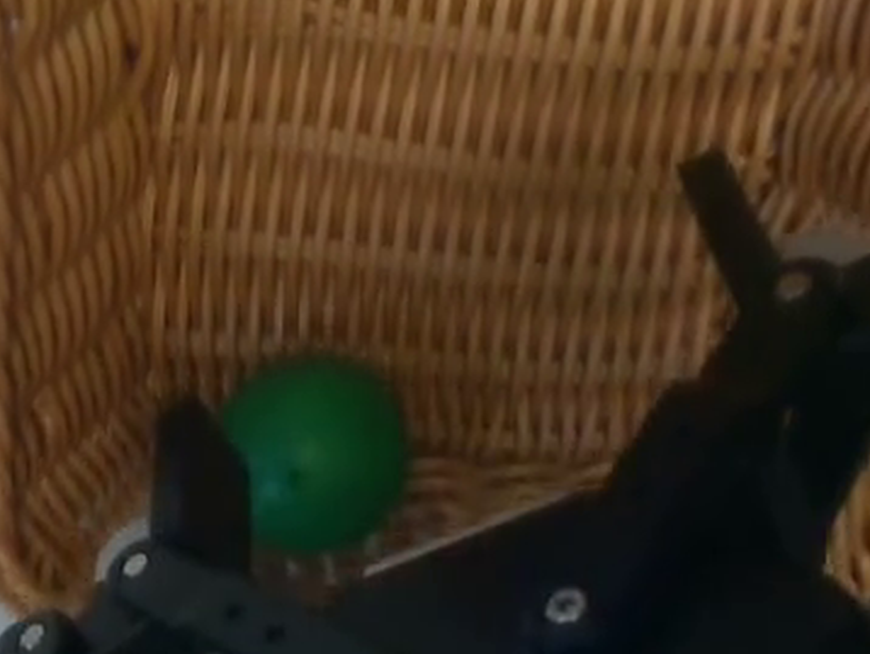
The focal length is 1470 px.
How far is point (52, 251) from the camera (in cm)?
28.5
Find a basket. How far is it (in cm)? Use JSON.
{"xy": [244, 134], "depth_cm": 30.0}
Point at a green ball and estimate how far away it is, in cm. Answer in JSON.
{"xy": [314, 424], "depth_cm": 30.9}
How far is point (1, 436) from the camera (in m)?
0.29
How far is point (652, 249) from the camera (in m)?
0.31
